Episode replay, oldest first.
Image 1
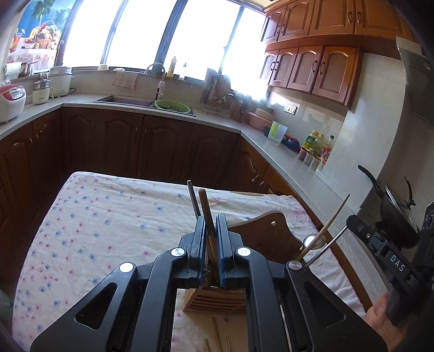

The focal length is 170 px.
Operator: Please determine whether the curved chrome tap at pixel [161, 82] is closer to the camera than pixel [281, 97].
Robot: yes
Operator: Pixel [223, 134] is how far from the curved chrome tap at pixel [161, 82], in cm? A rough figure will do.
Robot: 74 centimetres or so.
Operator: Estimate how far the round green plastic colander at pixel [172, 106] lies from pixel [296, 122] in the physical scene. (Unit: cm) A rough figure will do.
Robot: 112 centimetres or so.
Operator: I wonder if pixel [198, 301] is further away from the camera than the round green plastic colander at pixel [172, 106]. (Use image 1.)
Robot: no
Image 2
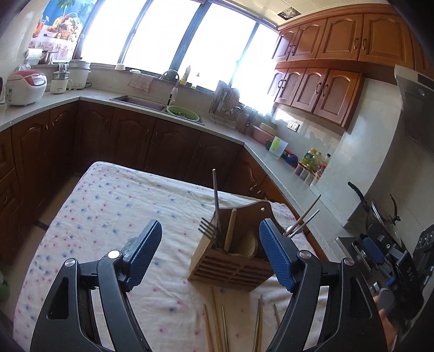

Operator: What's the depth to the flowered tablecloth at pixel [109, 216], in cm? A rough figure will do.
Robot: Looks like 32 centimetres.
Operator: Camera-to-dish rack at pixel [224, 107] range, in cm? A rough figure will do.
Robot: I'd say 149 centimetres.
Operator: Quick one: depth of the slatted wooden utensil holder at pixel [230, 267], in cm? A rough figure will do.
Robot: About 25 centimetres.
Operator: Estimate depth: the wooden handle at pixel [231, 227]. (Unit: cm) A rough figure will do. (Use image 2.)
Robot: Estimated at 25 centimetres.
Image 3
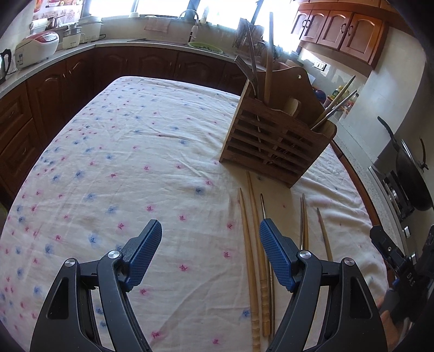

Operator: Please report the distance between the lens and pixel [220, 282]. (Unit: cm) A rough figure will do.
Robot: About 15 centimetres from the camera.
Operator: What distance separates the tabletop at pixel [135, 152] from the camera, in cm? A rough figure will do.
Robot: The camera is 23 centimetres from the tabletop at pixel [135, 152].
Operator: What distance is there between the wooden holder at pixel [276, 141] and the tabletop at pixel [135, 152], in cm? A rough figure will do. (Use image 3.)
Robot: ~21 centimetres
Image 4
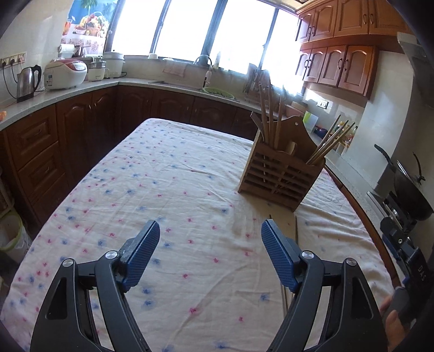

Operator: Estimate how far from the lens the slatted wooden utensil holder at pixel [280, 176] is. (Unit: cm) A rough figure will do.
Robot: About 31 centimetres.
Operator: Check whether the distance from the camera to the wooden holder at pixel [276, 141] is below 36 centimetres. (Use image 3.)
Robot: yes
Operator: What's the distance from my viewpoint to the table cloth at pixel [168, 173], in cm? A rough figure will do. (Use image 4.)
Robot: Maybe 34 centimetres.
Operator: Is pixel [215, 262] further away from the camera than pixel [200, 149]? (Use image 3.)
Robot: no
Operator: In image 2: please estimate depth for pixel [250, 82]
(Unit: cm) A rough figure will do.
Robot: Roughly 174 centimetres.
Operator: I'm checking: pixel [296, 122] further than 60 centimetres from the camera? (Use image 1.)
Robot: yes
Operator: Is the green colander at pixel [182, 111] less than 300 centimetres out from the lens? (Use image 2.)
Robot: yes
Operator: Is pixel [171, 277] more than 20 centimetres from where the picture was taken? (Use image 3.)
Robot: no
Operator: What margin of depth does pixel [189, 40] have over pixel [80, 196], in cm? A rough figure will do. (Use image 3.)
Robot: That's about 99 centimetres.
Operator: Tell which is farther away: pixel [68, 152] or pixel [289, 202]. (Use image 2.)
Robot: Farther: pixel [68, 152]
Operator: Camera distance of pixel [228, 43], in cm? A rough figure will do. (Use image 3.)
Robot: Maybe 125 centimetres.
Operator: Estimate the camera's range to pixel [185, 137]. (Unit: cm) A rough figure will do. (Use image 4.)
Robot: About 51 centimetres from the camera.
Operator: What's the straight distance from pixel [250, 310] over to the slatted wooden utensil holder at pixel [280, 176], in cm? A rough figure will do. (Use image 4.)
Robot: Looks like 24 centimetres.
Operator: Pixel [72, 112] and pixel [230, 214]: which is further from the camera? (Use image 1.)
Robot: Pixel [72, 112].
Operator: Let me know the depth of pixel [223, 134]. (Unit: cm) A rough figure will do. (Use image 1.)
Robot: Approximately 121 centimetres.
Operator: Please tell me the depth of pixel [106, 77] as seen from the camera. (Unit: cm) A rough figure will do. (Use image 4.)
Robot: It's roughly 122 centimetres from the lens.
